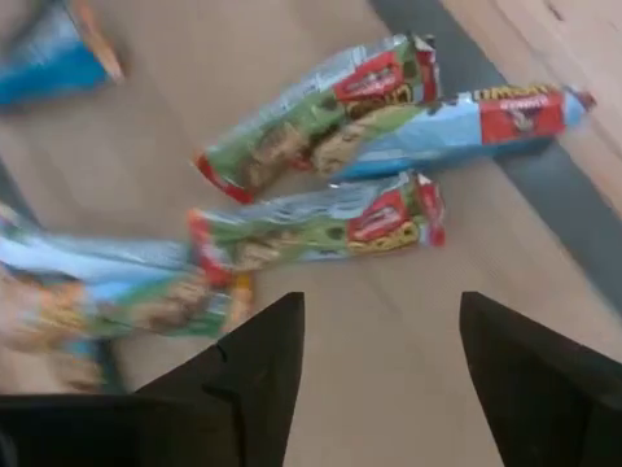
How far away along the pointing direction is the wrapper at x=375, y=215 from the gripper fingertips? Around 87 mm forward.
